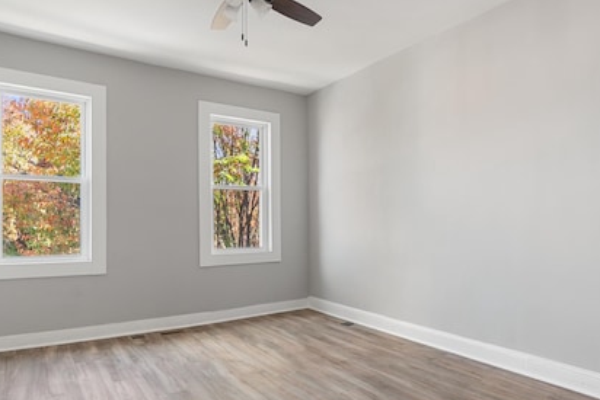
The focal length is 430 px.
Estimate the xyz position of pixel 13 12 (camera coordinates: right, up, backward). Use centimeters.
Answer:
(-230, 151, -362)

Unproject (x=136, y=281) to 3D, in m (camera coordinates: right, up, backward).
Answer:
(-1.69, -0.85, -4.51)

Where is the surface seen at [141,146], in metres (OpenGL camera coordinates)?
(-1.65, 0.56, -4.62)

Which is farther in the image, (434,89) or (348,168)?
(348,168)

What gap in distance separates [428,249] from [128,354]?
284 cm

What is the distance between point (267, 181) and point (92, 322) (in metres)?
2.50

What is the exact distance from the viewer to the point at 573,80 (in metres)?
2.87

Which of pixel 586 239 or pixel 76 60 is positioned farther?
pixel 76 60

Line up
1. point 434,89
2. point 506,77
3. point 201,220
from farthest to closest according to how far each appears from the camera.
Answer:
point 201,220, point 434,89, point 506,77

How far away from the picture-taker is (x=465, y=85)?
3623 mm

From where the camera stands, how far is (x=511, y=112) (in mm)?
3252

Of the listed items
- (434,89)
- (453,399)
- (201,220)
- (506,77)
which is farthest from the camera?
(201,220)

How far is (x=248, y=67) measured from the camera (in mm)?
4803

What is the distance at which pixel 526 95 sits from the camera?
10.3ft

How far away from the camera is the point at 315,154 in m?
5.61

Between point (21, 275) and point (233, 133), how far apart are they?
2.67 metres

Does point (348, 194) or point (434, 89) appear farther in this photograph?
point (348, 194)

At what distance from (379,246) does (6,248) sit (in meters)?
3.55

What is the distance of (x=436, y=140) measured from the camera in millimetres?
3895

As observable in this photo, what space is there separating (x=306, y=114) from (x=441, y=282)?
301 cm

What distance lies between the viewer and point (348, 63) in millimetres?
4652

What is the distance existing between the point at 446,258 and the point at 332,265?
5.81ft

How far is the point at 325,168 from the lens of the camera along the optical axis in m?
5.41
